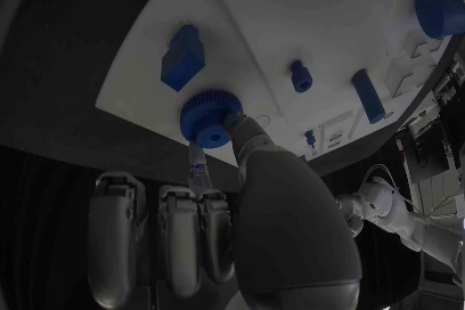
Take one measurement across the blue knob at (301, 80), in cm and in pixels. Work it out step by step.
Physical size ≈ 1.7 cm
Edges: (294, 62), (306, 91)
Size in the image = sqrt((306 - 294)^2 + (91 - 62)^2) = 31 px
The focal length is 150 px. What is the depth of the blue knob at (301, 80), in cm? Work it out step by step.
Distance from the camera = focal length * physical size / size in the image = 150 * 1.7 / 31 = 8.2 cm
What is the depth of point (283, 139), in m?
0.23
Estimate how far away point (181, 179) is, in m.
0.29
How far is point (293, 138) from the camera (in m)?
0.23
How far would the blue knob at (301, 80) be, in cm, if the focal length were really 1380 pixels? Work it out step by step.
Distance from the camera = focal length * physical size / size in the image = 1380 * 1.7 / 31 = 75.7 cm
